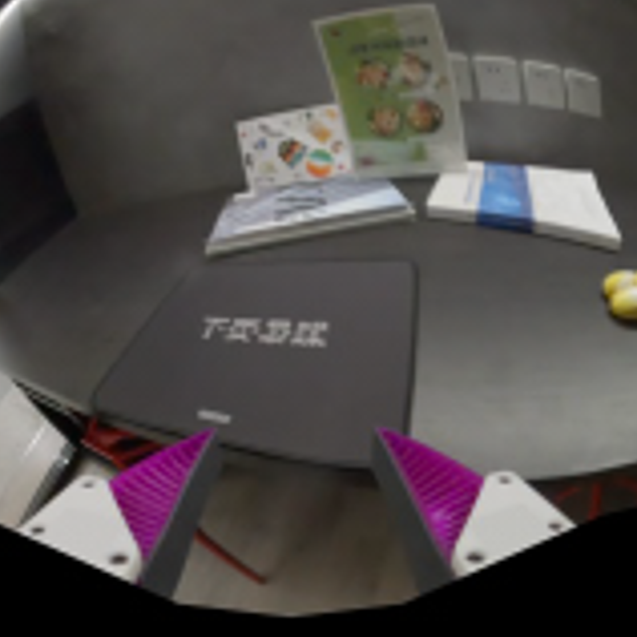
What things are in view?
Dark table, black mat-like item, green food-picture sheet, patterned card, paper stacks, yellow objects, wall plates, gripper fingers
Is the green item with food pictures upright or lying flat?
It is standing upright, leaning back slightly.
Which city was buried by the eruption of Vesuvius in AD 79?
Pompeii was buried by the eruption, along with nearby towns such as Herculaneum.
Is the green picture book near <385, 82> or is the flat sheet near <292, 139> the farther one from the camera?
the flat sheet
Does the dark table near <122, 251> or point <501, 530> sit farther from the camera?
the dark table near <122, 251>
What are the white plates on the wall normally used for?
They look like wall sockets or switches, used for connecting or controlling electrical devices.
